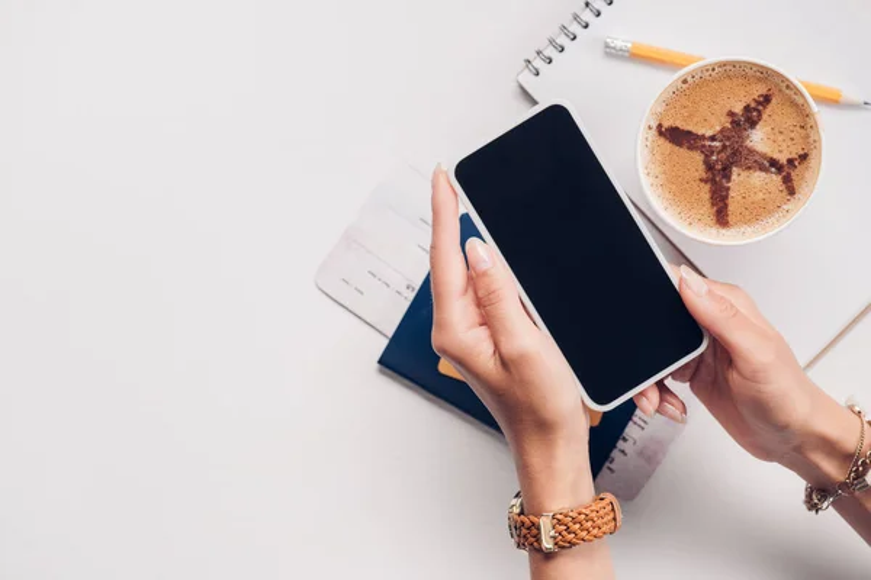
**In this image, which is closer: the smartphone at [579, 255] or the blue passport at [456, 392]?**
The smartphone

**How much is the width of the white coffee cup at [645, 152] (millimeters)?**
Around 90 millimeters

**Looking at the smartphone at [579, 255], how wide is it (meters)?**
Around 0.064 meters

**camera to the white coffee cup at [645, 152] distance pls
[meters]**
Around 0.548 meters

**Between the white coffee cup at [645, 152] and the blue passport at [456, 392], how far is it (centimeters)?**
Around 16.4 centimeters

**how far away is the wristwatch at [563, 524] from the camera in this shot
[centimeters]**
Around 52.0 centimeters

